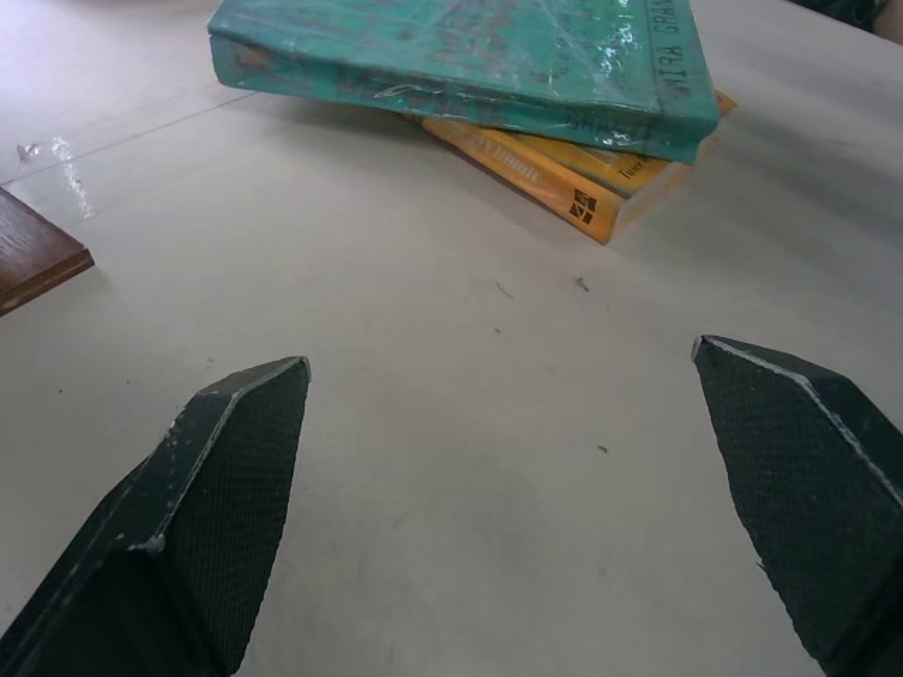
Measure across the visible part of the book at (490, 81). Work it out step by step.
True size ≈ 24.5 cm
Opposite edges: (220, 81), (710, 81)
Apparent size = 710 - 220 = 490 px
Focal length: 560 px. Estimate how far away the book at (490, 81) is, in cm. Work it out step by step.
Depth = focal length * true size / apparent size = 560 * 24.5 / 490 = 28.0 cm
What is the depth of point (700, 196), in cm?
28.1
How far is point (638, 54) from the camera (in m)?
0.282
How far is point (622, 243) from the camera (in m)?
0.251
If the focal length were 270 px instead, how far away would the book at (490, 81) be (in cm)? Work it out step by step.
Depth = focal length * true size / apparent size = 270 * 24.5 / 490 = 13.5 cm
